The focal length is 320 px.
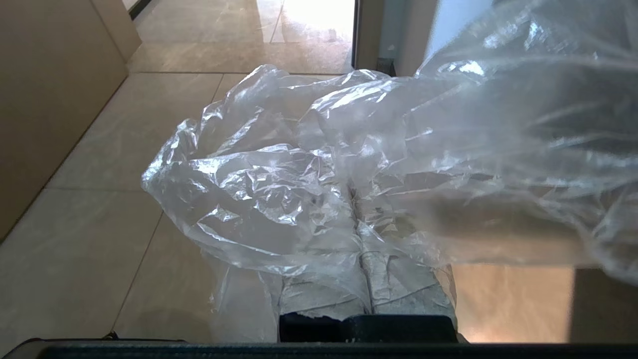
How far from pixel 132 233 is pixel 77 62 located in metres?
0.652

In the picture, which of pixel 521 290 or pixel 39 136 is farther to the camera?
pixel 39 136

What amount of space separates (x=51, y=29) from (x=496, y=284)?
1420mm

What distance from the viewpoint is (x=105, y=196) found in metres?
0.928

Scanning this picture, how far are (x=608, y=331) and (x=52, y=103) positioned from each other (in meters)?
1.452

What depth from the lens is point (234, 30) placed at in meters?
1.539

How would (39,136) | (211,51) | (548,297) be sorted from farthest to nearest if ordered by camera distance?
(211,51)
(39,136)
(548,297)

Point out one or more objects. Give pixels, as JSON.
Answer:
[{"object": "trash bag", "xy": [349, 149]}]

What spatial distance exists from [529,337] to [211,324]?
66.7 centimetres

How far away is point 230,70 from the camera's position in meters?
1.320

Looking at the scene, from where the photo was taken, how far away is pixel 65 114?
1018 mm

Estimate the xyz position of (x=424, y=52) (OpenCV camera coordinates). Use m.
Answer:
(0.255, -0.311, 0.783)

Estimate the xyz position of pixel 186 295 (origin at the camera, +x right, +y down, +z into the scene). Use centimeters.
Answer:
(-30.6, 26.6, 73.8)

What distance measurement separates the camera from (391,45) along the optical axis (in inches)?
45.67

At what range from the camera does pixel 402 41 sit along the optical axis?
1.033 metres

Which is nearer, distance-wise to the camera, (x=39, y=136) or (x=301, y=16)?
(x=39, y=136)

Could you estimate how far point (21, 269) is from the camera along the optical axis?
78.9cm

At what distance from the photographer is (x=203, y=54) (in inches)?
55.34
